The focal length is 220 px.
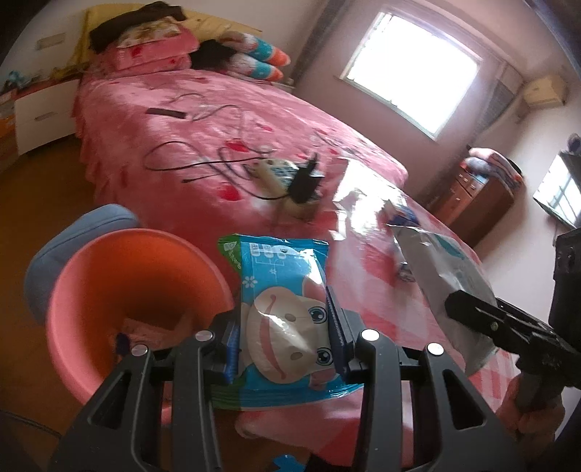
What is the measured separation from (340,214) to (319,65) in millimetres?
3057

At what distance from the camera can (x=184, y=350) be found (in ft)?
0.22

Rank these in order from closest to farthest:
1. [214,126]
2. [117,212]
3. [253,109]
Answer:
[117,212] < [214,126] < [253,109]

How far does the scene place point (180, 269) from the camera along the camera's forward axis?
262 mm

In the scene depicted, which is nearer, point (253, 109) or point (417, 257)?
point (417, 257)

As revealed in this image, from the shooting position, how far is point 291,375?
8.1 cm

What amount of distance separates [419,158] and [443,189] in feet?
1.58

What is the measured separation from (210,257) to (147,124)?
17.65 inches

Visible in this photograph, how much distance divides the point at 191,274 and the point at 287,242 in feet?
0.59

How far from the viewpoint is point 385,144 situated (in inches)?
93.33

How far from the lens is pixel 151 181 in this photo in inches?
14.68

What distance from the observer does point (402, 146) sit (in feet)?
7.46

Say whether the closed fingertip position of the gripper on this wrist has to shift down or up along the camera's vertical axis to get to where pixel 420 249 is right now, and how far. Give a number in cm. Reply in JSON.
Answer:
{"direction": "up", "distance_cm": 2.5}

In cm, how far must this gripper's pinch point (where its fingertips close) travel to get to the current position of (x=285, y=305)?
3.1

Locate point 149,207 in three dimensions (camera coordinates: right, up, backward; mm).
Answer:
(-271, 58, -376)

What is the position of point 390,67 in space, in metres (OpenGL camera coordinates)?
(1.294, 2.120, -1.951)

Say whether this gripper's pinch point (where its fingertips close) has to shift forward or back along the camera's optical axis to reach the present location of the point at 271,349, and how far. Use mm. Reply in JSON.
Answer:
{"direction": "back", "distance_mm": 46}

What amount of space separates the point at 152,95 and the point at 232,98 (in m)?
0.40

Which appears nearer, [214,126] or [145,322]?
[145,322]

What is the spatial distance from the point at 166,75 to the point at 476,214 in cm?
233.4

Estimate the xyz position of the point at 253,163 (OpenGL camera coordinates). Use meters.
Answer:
(-0.083, 0.181, -0.528)

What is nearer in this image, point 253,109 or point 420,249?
point 420,249

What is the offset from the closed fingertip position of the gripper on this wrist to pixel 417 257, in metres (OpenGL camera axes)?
(0.098, 0.020, -0.017)

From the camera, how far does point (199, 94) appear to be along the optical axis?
2.702ft

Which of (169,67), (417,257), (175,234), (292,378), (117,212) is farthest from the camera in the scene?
(169,67)

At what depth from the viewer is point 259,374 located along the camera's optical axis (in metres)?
0.08

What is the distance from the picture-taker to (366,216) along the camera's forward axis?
1.132 ft
